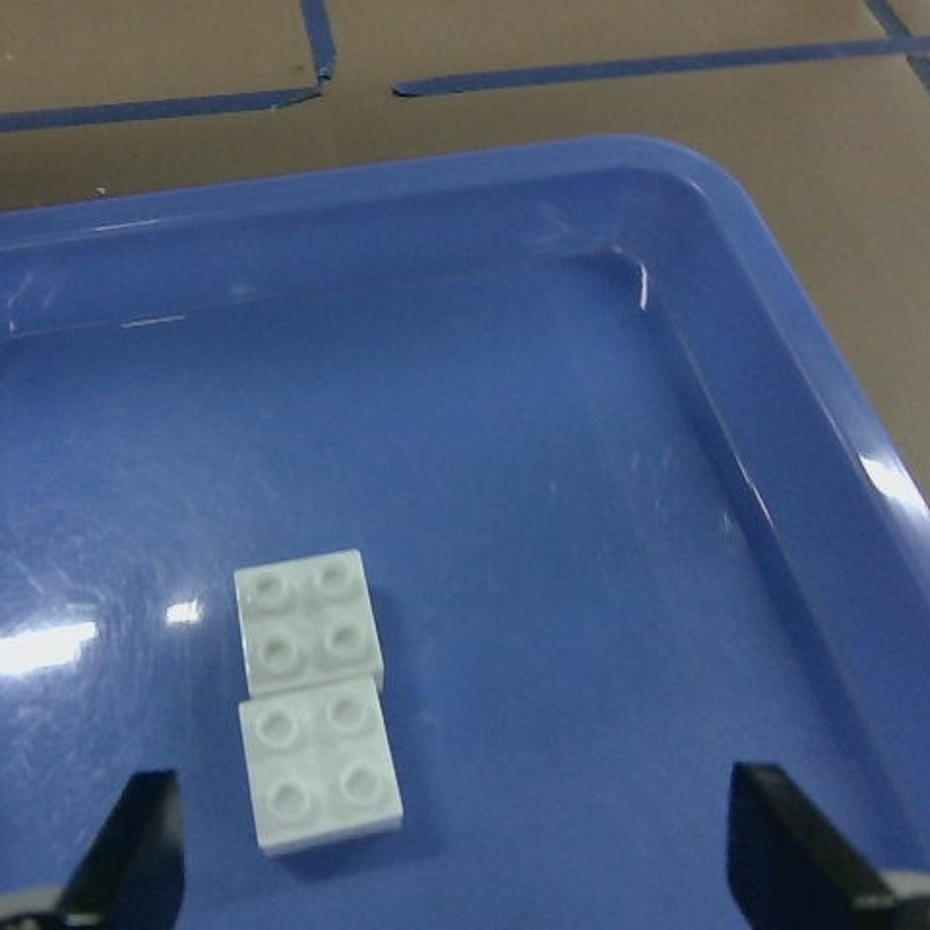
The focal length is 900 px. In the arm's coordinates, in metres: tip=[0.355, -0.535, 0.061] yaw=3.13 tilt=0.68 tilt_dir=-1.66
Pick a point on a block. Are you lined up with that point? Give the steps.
Block: at (322, 774)
Going straight down, the gripper lands at: (423, 850)
Error right in the image ≈ -0.023 m
Error up in the image ≈ 0.013 m
Image right, in the arm's axes = (cos(yaw), sin(yaw)) = (cos(3.13), sin(3.13)) = (-1.000, 0.012)
Image up, in the arm's axes = (-sin(yaw), cos(yaw)) = (-0.012, -1.000)
Move = error right · image right + error up · image up = -0.023 · (-1.000, 0.012) + 0.013 · (-0.012, -1.000) = (0.023, -0.013) m
Target = tip + move = (0.355, -0.535) + (0.023, -0.013) = (0.378, -0.548) m
Length of the move = √(0.023² + (-0.013)²) = 0.026 m
Lined up (within 0.02 m)? 0.026 ≥ 0.02, so no
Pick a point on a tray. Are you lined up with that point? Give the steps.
Tray: at (541, 376)
Going straight down, the gripper lands at: (423, 850)
Error right in the image ≈ 0.042 m
Error up in the image ≈ 0.136 m
Image right, in the arm's axes = (cos(yaw), sin(yaw)) = (cos(3.13), sin(3.13)) = (-1.000, 0.012)
Image up, in the arm's axes = (-sin(yaw), cos(yaw)) = (-0.012, -1.000)
Move = error right · image right + error up · image up = 0.042 · (-1.000, 0.012) + 0.136 · (-0.012, -1.000) = (-0.044, -0.135) m
Target = tip + move = (0.355, -0.535) + (-0.044, -0.135) = (0.311, -0.670) m
Length of the move = √((-0.044)² + (-0.135)²) = 0.142 m
Lined up (within 0.02 m)? 0.142 ≥ 0.02, so no
